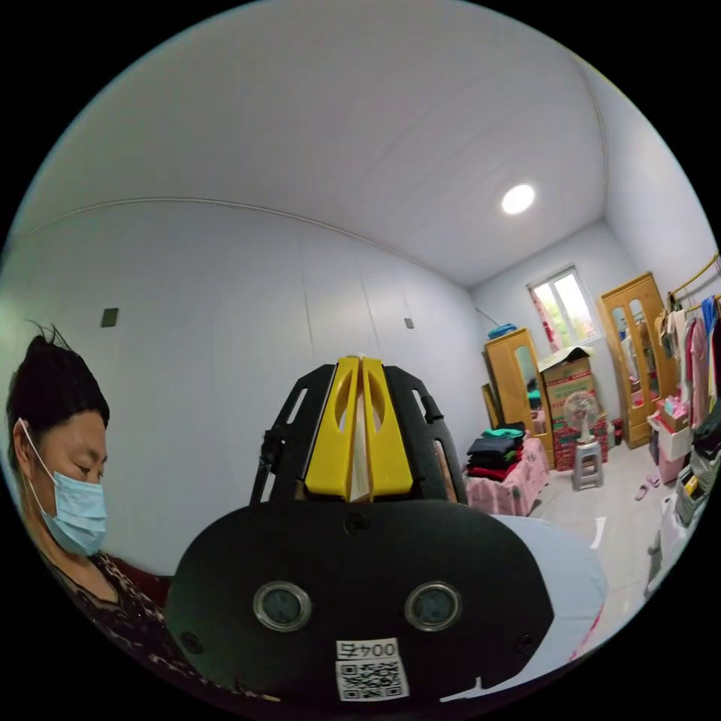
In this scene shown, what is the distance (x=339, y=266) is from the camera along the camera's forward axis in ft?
6.136

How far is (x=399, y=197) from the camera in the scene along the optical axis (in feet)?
5.604

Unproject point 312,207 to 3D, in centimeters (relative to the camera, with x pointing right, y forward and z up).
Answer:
(-46.0, 168.9, 156.8)

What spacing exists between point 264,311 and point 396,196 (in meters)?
1.735

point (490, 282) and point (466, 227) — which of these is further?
point (490, 282)

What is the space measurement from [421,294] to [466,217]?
115.8 cm

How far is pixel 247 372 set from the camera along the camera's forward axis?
1151 millimetres

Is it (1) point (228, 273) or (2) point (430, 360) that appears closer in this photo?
(1) point (228, 273)

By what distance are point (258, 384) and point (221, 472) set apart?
1.818 feet

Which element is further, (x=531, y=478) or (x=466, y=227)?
(x=466, y=227)

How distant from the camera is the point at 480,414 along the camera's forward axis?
257.0 centimetres

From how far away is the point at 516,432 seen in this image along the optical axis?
6.188ft

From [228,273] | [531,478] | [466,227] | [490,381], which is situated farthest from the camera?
[490,381]

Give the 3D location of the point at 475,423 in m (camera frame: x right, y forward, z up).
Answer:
(1.516, 2.444, -0.727)

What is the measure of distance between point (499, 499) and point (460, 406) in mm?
1143

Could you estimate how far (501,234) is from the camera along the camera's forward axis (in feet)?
7.347

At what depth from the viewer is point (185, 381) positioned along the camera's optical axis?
3.024ft

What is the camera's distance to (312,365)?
140.2 centimetres

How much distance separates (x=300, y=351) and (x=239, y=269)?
0.760 meters

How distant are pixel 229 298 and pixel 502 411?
3736 millimetres

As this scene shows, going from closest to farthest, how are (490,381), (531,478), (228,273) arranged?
(228,273) < (531,478) < (490,381)

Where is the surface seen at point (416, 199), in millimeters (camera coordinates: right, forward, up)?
(598, 1747, 1760)

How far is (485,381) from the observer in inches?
115.85
